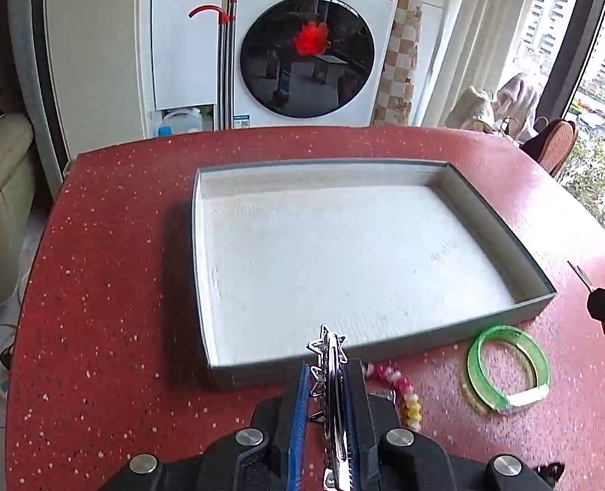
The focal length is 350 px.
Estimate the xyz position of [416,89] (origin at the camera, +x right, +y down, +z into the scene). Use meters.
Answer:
(0.501, -0.723, 1.406)

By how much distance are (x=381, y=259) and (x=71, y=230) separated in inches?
12.27

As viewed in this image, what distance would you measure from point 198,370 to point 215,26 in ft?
3.820

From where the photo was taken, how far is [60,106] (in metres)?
0.741

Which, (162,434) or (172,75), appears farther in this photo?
(172,75)

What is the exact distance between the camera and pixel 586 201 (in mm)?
3275

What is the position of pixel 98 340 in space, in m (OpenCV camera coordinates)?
(-0.155, 0.067, 0.221)

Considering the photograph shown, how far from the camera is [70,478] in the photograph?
14.5cm

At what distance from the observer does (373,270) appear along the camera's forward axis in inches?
11.30

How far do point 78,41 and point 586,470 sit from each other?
1.174 meters

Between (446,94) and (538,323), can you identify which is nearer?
(538,323)

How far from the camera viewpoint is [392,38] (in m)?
1.186

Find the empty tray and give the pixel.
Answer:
(205,262)

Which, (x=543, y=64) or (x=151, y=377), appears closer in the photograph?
(x=151, y=377)

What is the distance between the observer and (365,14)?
104.3 centimetres

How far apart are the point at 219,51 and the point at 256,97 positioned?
0.323 metres

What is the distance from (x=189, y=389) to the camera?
0.203 m

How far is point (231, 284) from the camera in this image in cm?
26.5
